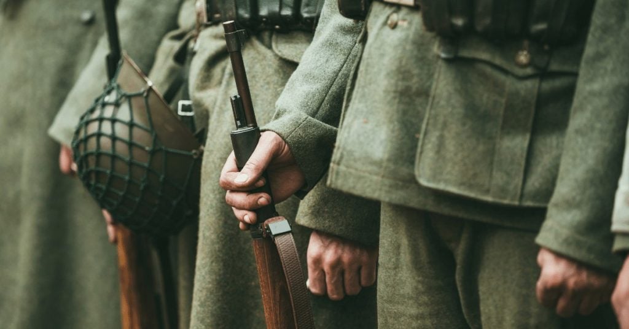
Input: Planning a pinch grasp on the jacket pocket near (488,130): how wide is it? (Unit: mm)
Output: ~194 millimeters
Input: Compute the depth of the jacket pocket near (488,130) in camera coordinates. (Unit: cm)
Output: ~145.6 centimeters
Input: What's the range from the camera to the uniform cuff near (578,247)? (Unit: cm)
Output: ~136.6 centimeters
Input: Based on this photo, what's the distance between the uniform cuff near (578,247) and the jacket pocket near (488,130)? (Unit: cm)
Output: ~19.4 centimeters
